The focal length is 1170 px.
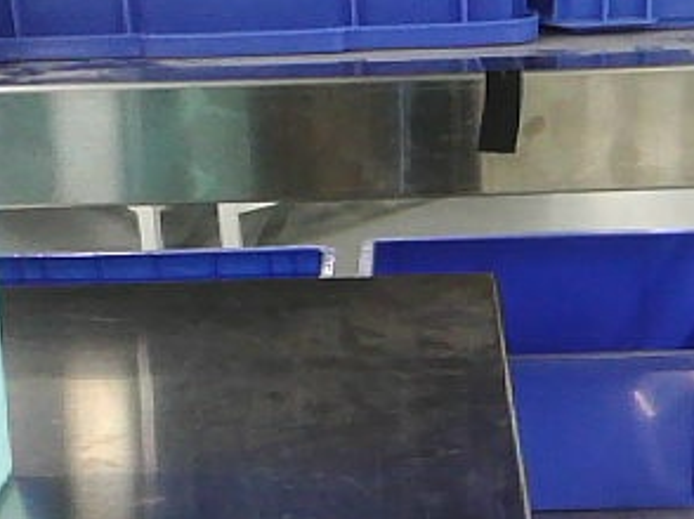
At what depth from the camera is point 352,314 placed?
0.546 metres

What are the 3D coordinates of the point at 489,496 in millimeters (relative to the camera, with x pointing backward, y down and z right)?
(-389, 80, 48)

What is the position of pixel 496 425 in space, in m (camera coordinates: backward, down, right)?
(-0.437, 0.063, 0.057)

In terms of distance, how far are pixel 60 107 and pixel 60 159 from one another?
24mm

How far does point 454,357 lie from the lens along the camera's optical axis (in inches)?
19.57

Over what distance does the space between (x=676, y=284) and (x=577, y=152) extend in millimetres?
672

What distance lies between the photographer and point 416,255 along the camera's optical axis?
3.950 ft

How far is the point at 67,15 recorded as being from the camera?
0.720 metres

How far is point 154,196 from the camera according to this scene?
0.560 m

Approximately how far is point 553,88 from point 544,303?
2.275ft

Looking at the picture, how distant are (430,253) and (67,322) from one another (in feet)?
2.242

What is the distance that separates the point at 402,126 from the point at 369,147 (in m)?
0.018

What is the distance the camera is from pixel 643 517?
1054 millimetres

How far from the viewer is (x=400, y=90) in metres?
0.540

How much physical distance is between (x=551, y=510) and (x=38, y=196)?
675mm

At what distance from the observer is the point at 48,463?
429 millimetres

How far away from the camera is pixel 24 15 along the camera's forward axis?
72.2 cm

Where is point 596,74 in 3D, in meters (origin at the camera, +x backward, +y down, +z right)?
(-0.539, -0.085, 0.115)
